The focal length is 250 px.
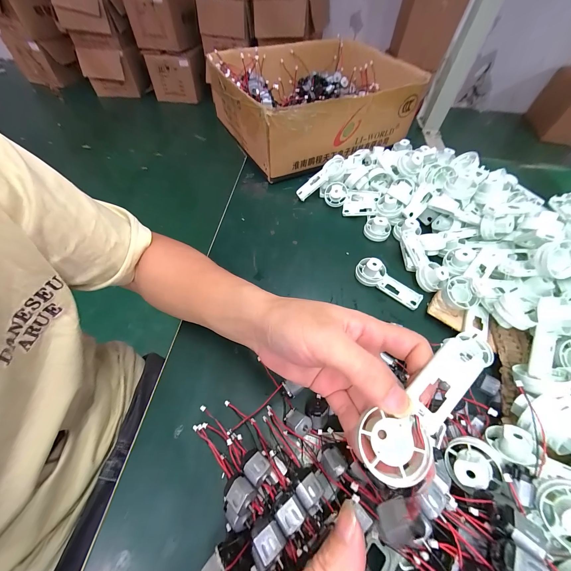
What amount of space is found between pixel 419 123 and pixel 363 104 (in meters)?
0.347

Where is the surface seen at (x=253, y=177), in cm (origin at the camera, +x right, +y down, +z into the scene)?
(-6.3, -21.2, 48.1)

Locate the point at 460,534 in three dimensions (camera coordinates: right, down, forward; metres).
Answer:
(0.115, 0.164, 0.161)

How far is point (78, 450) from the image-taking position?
29.3cm

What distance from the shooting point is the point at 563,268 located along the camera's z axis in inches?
10.52

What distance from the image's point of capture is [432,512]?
158 mm

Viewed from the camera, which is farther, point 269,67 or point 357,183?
point 269,67

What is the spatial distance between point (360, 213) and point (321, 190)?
8.3 centimetres

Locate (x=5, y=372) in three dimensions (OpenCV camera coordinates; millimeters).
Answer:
(-225, 70, 198)

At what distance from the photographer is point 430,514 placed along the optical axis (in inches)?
6.21

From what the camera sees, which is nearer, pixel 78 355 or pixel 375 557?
pixel 375 557

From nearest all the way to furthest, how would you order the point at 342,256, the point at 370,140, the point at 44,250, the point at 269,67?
1. the point at 44,250
2. the point at 342,256
3. the point at 370,140
4. the point at 269,67

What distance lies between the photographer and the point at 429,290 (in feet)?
1.103

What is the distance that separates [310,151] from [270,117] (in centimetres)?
12.4

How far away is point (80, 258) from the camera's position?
23.4cm

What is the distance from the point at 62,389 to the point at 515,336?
0.500 m

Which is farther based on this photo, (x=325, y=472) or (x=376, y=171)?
(x=376, y=171)

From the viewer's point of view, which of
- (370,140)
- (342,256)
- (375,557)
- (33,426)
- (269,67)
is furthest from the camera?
(269,67)

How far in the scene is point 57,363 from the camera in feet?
0.807

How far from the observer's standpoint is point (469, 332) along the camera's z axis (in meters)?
0.289

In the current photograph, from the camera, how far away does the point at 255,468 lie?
0.653 ft

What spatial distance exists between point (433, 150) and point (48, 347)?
593 millimetres

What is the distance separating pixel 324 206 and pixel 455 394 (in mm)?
361
